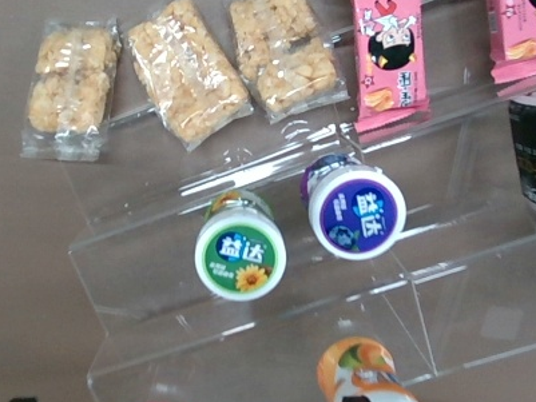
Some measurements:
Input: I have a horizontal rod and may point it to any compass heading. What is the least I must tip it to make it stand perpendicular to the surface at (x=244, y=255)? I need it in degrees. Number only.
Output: 89
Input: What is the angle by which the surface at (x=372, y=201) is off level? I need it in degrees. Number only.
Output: 2
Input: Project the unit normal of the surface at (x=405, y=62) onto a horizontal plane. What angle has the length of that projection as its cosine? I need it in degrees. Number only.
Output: 85
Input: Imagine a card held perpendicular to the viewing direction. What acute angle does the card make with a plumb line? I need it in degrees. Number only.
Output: 78
